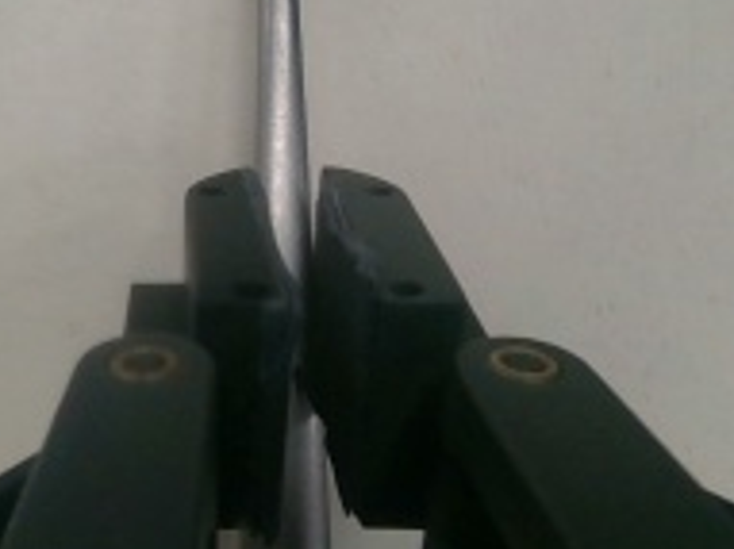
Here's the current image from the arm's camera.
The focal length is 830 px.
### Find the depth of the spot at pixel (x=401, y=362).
Somewhere near 0.082 metres.

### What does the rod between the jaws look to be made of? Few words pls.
Shiny grey metal

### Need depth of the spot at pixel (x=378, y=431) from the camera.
Approximately 0.084 metres.

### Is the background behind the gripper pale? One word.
Yes

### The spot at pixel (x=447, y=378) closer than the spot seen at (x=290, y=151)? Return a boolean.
true

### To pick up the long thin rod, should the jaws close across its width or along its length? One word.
Across

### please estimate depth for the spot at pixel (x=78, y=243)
0.110 metres.

